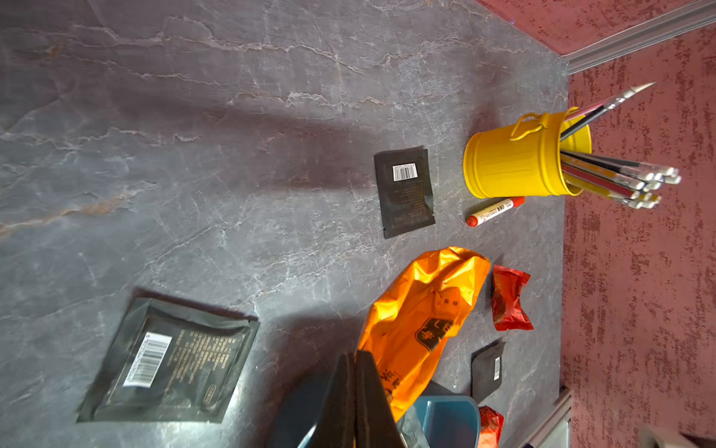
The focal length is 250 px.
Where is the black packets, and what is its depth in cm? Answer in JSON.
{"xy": [170, 360], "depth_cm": 18.7}
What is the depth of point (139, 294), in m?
0.177
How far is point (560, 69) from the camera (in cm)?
51.3
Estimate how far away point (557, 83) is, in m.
0.508
